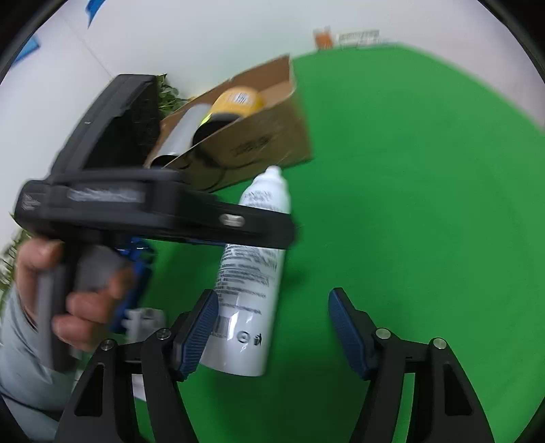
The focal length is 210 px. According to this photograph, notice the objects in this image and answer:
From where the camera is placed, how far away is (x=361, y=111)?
0.256 m

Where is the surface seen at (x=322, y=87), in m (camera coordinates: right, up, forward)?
(0.107, 0.322, 0.362)

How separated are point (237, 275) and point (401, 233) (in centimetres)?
13.1

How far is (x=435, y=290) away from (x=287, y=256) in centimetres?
12.7

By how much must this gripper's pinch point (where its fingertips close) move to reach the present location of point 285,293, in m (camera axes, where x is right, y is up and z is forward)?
(0.009, -0.010, 0.037)

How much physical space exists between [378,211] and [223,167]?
0.606 ft

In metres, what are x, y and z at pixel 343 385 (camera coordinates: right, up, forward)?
(0.048, -0.100, 0.110)

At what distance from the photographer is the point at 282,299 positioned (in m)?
0.165

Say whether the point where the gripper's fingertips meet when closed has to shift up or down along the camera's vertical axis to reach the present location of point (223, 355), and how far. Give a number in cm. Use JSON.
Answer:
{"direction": "down", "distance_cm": 3.4}

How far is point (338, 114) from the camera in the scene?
27.5 cm

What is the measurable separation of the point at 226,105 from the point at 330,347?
0.293 meters

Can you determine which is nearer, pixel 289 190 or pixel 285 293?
pixel 285 293

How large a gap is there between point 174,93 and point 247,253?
3.725 ft

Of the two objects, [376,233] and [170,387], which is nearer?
[170,387]

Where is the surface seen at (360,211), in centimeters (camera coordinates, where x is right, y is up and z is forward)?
(7.8, 2.2, 17.5)

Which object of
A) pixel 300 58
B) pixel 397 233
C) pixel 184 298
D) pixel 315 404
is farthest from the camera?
pixel 300 58

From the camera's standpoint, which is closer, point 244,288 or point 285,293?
point 244,288

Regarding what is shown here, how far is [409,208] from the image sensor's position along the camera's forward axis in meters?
0.154

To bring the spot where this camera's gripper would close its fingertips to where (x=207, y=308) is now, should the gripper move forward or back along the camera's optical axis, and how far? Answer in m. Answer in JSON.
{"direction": "back", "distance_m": 0.033}

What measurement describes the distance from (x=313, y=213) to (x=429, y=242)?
4.30 inches

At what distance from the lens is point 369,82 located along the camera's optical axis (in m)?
0.305

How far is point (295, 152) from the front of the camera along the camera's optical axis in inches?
8.87

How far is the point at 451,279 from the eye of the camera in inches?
4.34

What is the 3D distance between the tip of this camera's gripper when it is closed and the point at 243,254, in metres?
0.034

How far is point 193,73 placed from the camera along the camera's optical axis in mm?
771

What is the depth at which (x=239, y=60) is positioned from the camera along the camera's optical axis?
72.7 cm

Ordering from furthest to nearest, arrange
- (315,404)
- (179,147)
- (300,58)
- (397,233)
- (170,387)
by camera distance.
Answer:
(300,58) > (179,147) > (397,233) > (315,404) > (170,387)
